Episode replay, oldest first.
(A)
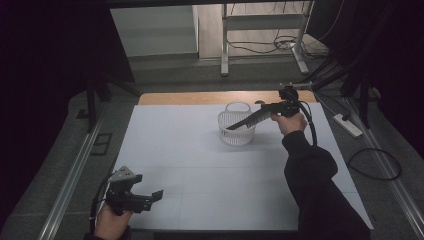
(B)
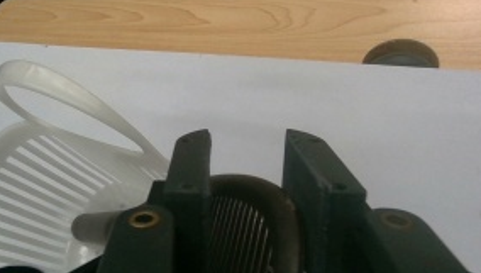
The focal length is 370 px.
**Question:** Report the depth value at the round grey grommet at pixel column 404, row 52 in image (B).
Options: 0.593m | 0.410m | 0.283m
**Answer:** 0.283m

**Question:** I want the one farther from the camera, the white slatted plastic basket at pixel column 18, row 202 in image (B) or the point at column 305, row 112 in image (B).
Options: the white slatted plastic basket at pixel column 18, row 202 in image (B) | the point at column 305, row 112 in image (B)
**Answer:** the point at column 305, row 112 in image (B)

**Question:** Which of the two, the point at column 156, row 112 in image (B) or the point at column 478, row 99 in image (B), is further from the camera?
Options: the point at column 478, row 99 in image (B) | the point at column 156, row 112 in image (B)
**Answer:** the point at column 156, row 112 in image (B)

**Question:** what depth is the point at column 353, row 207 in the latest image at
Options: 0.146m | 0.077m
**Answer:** 0.077m

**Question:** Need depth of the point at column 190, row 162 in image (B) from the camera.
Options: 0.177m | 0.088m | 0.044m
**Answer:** 0.088m

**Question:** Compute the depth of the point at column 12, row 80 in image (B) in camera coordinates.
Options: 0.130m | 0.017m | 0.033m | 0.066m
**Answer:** 0.130m

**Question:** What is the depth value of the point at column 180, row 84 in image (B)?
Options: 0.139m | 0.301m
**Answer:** 0.301m

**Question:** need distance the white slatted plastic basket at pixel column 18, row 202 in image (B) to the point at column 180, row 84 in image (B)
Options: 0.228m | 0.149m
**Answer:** 0.149m

